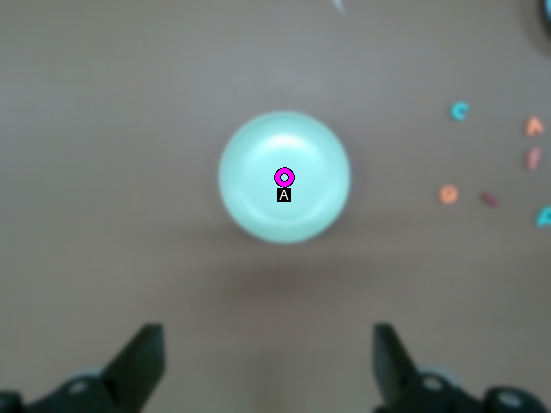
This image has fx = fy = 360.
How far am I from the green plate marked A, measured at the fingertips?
40.3 cm

